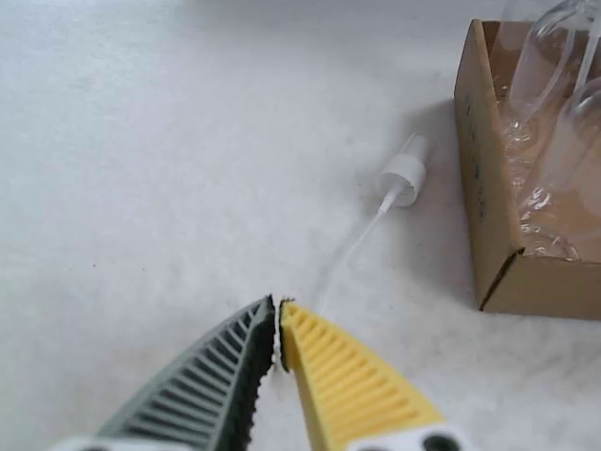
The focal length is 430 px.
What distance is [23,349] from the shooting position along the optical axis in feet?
0.674

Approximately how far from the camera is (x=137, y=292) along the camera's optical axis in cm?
21.6

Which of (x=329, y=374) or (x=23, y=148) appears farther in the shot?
(x=23, y=148)

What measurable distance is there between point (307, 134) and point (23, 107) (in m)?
0.209

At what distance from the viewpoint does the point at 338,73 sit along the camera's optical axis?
0.298 m

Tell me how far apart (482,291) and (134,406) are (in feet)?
0.488

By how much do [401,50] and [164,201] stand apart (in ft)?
0.642

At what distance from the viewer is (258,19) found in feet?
1.145

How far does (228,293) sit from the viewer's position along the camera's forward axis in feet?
0.689

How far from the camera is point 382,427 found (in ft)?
0.279

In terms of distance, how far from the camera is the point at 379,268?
0.688 feet

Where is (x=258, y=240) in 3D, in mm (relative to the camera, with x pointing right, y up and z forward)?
(-22, -8, 226)

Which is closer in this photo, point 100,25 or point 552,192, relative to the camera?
point 552,192

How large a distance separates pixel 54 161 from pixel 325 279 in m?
0.192

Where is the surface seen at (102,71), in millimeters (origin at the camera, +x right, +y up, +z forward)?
(-148, 115, 326)

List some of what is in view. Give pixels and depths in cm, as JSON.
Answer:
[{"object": "box wall", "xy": [483, 185], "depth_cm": 19.6}]

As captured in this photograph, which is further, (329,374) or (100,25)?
(100,25)

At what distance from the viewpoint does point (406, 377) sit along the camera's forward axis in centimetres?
18.0
